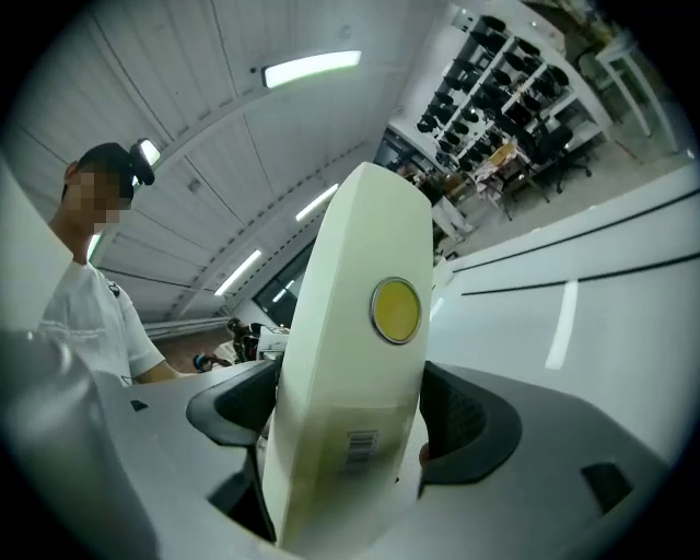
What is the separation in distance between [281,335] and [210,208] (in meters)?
2.440

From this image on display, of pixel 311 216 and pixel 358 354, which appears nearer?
pixel 358 354

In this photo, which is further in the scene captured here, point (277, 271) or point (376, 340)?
point (277, 271)

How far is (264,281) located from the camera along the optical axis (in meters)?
4.406

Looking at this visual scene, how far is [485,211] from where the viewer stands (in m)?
2.236

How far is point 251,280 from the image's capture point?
431.5cm

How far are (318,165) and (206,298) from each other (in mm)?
3642

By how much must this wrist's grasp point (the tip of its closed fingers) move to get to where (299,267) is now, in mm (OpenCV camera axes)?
(-1413, -431, 4738)

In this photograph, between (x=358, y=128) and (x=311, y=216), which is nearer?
(x=358, y=128)

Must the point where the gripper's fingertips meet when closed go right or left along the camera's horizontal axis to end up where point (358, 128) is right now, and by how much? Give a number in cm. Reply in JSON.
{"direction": "right", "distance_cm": 23.4}

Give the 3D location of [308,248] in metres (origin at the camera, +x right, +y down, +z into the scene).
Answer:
(-1.153, -0.958, 4.962)

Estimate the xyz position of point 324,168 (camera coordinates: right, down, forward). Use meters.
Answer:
(-0.456, -2.277, 3.008)

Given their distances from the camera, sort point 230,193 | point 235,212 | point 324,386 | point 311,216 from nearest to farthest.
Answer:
point 324,386 < point 230,193 < point 235,212 < point 311,216

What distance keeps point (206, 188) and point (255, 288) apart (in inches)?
129.77

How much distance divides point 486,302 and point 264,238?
391.3 centimetres

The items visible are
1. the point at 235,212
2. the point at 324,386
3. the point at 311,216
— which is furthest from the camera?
the point at 311,216

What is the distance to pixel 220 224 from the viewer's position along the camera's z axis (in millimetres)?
2087

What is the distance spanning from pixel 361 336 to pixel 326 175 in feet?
12.727

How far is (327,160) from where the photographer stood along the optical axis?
2.855m

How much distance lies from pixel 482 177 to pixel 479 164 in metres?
0.738

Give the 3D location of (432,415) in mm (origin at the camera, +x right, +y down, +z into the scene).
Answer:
(52, 81, 76)

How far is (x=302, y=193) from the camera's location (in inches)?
116.87

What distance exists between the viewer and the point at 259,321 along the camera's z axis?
4326 millimetres

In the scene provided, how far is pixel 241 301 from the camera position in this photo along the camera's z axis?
427.0cm

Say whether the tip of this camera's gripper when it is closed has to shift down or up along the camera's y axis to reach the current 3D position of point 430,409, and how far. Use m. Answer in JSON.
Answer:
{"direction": "down", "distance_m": 0.024}

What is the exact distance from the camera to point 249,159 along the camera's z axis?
164.8 cm

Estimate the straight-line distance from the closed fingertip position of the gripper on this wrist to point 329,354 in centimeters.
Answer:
3.9
